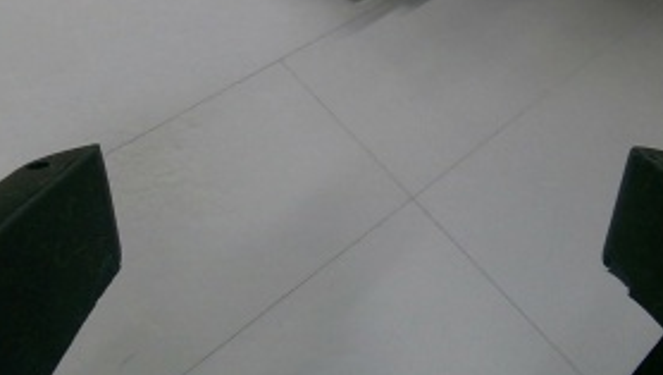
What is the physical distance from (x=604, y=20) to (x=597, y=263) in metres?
0.152

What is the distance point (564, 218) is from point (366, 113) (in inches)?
3.93

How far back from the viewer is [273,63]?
0.249 metres

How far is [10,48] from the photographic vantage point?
0.234 m

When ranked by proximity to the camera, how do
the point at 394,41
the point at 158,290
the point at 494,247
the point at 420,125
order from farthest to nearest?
the point at 394,41 → the point at 420,125 → the point at 494,247 → the point at 158,290

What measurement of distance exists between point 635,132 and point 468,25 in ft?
0.327

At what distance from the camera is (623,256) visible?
0.095m

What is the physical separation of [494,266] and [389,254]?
0.145ft

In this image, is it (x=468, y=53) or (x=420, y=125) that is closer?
(x=420, y=125)

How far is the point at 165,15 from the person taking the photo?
0.838ft

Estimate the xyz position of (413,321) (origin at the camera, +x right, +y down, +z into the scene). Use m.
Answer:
(0.032, 0.051, 0.197)

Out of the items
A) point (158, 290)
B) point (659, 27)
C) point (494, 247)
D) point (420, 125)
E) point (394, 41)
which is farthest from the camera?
point (659, 27)

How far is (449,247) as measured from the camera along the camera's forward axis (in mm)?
214

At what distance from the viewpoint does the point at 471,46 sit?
0.889ft

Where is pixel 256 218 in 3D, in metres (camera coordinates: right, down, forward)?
(-0.030, 0.013, 0.209)

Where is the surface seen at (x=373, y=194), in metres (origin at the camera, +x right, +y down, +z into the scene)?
(0.018, 0.003, 0.221)

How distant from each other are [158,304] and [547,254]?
15.8 centimetres

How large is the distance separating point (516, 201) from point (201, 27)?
0.170 meters

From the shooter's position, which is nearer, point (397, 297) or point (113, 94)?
point (397, 297)

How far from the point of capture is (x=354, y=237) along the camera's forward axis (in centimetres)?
21.1

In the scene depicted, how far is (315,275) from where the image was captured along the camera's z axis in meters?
0.201

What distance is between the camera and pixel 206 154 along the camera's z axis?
22.1cm

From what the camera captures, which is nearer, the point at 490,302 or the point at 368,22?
the point at 490,302
